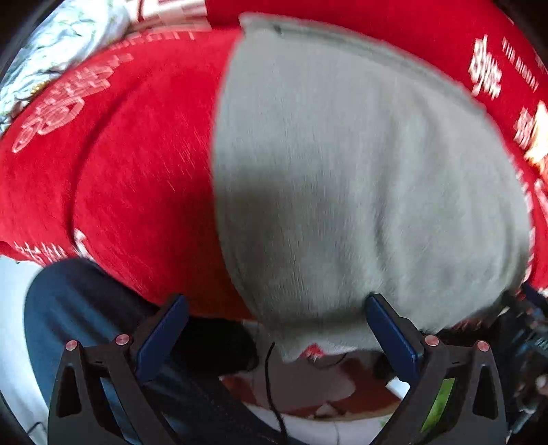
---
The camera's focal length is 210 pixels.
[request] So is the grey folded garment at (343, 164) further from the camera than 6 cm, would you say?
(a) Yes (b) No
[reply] (a) Yes
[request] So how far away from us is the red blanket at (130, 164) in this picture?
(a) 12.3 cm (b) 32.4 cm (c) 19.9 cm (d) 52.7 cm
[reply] (a) 12.3 cm
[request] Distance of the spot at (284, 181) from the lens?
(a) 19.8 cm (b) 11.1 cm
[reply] (b) 11.1 cm
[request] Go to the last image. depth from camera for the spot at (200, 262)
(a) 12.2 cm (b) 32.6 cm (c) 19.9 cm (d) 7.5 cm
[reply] (a) 12.2 cm
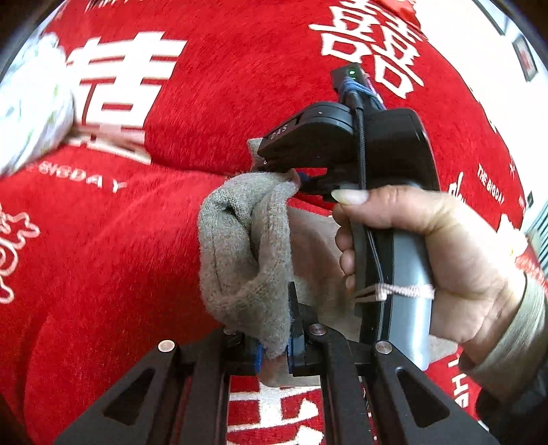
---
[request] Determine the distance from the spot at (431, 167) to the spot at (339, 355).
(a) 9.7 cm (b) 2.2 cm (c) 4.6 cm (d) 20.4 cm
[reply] (a) 9.7 cm
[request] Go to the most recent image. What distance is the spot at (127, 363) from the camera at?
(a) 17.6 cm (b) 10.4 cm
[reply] (b) 10.4 cm
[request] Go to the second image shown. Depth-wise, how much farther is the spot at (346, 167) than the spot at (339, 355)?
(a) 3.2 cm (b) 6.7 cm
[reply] (b) 6.7 cm
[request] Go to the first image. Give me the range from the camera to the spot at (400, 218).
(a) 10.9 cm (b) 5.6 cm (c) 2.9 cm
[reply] (a) 10.9 cm
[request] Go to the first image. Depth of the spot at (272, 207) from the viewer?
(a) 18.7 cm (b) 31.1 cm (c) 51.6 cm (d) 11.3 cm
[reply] (d) 11.3 cm
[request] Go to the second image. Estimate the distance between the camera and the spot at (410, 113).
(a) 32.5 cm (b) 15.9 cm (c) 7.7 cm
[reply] (c) 7.7 cm
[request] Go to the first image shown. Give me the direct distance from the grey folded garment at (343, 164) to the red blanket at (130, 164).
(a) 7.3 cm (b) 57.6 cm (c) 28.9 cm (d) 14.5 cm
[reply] (d) 14.5 cm
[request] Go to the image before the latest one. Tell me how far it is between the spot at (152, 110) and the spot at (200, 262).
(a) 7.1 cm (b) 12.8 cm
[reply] (b) 12.8 cm
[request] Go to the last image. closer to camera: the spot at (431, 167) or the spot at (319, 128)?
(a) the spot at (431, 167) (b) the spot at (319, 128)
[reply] (a) the spot at (431, 167)
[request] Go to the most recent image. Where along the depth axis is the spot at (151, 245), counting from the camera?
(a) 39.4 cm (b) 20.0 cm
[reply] (b) 20.0 cm
